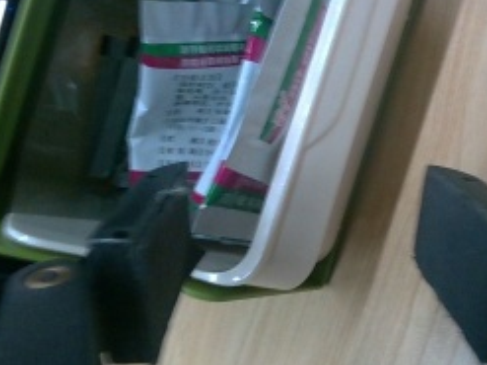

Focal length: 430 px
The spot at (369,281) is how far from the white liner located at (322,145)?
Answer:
Approx. 0.067 metres
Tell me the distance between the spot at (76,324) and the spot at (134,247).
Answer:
Approx. 0.016 metres
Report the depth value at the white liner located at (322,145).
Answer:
Approx. 0.121 metres
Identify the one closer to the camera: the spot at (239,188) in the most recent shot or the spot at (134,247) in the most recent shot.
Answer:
The spot at (134,247) in the most recent shot
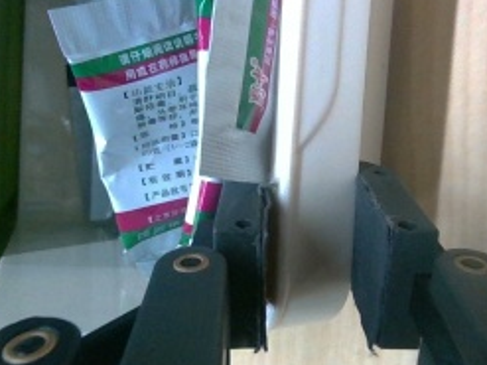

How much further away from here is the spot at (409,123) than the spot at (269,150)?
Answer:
Approx. 0.048 metres
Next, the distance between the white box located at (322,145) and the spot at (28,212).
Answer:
Approx. 0.127 metres
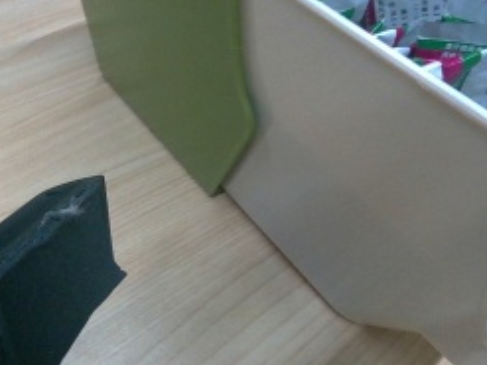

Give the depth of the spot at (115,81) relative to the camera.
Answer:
Approx. 0.245 metres
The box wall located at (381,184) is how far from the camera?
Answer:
Approx. 0.098 metres
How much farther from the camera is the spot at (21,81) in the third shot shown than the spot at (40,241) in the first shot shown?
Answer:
0.158 metres
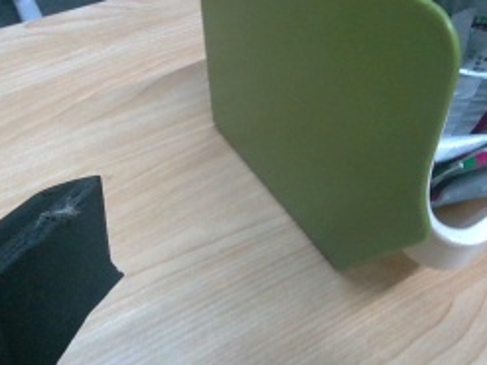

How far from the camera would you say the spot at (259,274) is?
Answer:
Approx. 0.196 metres
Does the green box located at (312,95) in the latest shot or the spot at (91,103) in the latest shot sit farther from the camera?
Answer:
The spot at (91,103) in the latest shot
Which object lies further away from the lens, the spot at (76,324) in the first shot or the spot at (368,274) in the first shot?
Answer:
The spot at (368,274) in the first shot
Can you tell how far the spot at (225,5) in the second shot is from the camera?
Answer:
Approx. 0.084 metres
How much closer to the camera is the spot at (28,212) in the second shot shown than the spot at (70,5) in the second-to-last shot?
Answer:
0.157 metres
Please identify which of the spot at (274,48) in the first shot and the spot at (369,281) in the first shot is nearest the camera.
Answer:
The spot at (274,48) in the first shot
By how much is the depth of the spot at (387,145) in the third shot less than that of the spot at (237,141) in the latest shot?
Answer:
0.149 metres
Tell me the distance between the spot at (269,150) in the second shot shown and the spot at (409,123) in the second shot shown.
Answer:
Approx. 0.070 metres
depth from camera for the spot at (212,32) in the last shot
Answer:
Approx. 0.213 metres
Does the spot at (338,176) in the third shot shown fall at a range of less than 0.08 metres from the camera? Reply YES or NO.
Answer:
NO
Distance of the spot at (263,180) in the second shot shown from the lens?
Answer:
Approx. 0.090 metres
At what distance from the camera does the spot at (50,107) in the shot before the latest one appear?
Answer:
Approx. 0.247 metres
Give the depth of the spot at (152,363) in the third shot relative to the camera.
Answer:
Approx. 0.157 metres
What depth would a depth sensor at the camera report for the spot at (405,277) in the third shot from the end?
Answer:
Approx. 0.070 metres
